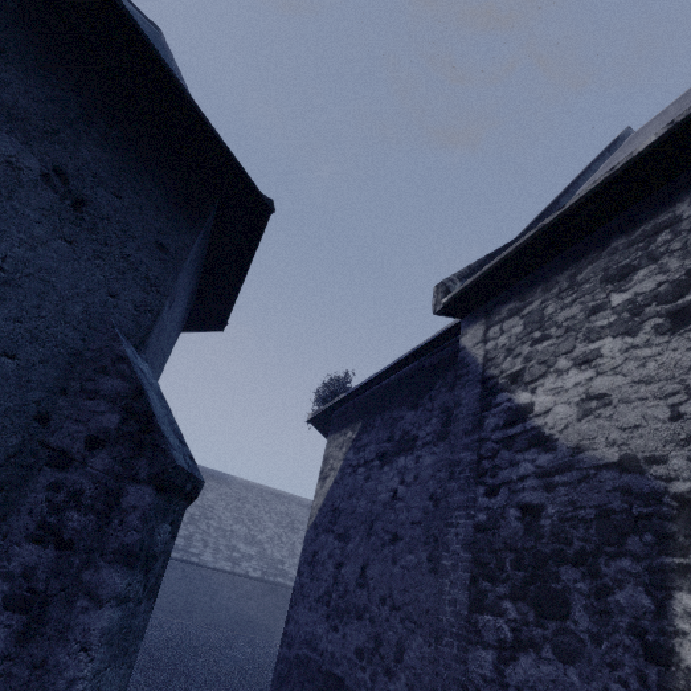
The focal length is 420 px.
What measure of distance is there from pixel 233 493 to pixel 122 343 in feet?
102

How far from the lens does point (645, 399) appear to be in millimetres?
3017

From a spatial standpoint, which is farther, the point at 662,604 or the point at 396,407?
the point at 396,407

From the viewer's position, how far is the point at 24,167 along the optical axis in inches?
129

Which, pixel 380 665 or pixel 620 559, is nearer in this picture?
pixel 620 559

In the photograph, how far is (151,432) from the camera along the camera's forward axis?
3.31m

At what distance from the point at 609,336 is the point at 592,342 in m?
0.15

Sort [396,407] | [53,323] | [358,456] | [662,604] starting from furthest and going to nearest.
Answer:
1. [358,456]
2. [396,407]
3. [53,323]
4. [662,604]

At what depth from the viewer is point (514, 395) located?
4.21 m

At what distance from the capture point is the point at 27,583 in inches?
111

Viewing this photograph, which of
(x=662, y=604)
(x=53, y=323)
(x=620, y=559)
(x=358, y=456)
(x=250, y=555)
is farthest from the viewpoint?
(x=250, y=555)

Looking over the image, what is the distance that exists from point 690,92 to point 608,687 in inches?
375

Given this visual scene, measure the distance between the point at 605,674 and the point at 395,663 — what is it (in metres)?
3.57

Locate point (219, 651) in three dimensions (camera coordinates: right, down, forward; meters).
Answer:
(-4.85, 11.65, 16.07)

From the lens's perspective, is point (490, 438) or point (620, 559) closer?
point (620, 559)

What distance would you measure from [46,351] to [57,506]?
1217 mm

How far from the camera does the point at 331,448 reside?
401 inches

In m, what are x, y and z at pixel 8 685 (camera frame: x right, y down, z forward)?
(-2.09, 2.10, 2.55)

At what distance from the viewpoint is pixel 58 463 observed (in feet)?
10.5

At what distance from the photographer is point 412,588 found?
561 cm

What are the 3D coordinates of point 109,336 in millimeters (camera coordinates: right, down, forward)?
(-2129, -80, 3708)

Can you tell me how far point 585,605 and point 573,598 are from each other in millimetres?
91

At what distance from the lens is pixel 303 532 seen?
103 feet
